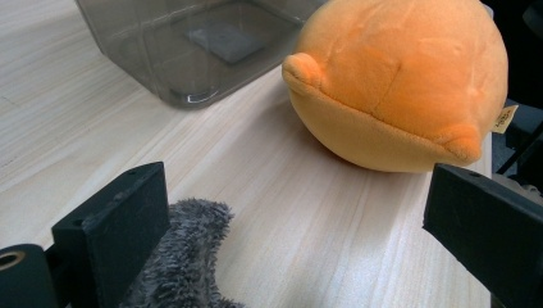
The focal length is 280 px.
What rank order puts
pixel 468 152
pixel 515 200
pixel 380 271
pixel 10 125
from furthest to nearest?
pixel 10 125
pixel 380 271
pixel 468 152
pixel 515 200

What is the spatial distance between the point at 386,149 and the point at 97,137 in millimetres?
182

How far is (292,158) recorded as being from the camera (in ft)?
0.645

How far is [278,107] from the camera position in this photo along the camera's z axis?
0.747 feet

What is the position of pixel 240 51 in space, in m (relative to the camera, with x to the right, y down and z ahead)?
(-0.023, -0.076, 0.206)

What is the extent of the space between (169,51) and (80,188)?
0.321ft

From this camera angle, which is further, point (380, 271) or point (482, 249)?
point (380, 271)

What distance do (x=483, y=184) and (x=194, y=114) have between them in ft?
0.604

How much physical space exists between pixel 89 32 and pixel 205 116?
15.3 cm

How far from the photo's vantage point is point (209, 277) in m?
0.130

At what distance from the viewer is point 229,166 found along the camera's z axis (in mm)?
186

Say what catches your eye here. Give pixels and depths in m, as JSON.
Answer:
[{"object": "container", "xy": [192, 44], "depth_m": 0.170}]

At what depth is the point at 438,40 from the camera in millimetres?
132

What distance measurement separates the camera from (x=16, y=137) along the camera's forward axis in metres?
0.177

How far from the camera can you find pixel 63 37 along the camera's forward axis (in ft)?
0.812

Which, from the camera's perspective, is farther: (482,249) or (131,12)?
(131,12)

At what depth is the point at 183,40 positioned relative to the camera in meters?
0.167

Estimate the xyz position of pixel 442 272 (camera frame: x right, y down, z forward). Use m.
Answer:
(0.098, 0.068, 0.159)
